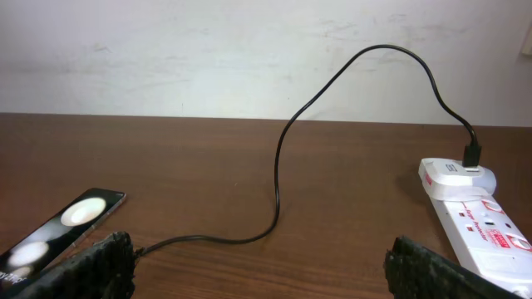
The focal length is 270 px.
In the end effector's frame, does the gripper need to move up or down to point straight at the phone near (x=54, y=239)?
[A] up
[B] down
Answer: B
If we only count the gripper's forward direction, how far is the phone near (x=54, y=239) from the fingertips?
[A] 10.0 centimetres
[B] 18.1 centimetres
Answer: B
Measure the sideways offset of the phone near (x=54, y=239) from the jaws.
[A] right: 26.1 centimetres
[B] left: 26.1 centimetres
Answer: B
